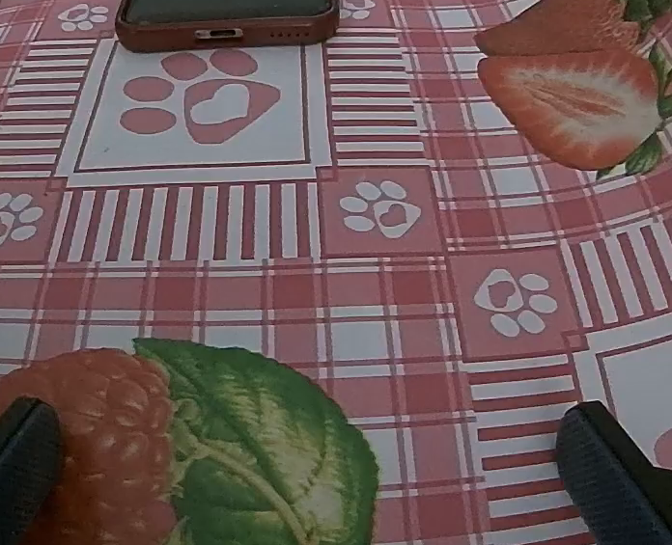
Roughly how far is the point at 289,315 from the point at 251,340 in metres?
0.010

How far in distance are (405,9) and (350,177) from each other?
8.6cm

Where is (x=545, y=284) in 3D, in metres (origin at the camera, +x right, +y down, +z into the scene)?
(0.050, 0.003, 0.137)

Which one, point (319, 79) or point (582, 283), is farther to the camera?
point (319, 79)

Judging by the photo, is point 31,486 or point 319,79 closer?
point 31,486

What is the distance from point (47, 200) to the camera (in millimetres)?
145

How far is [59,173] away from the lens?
0.495 ft

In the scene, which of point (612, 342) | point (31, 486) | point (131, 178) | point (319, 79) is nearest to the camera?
point (31, 486)

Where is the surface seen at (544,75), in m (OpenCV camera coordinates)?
(0.066, -0.061, 0.173)

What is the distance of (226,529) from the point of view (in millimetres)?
105

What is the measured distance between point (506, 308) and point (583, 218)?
0.035 metres

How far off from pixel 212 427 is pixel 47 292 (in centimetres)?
5.3

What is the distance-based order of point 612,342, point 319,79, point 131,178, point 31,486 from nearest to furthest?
1. point 31,486
2. point 612,342
3. point 131,178
4. point 319,79

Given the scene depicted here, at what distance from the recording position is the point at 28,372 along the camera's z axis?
0.388ft

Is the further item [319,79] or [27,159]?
[319,79]

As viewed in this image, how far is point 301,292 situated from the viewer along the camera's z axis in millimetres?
134

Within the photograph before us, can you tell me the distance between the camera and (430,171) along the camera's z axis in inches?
6.15

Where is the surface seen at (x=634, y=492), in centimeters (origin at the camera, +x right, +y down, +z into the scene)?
(4.7, 3.5, 8.1)

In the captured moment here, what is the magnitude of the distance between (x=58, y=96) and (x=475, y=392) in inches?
5.85

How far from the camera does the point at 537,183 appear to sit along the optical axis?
153 mm

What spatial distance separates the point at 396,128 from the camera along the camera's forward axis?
0.540 ft

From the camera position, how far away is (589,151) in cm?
15.4
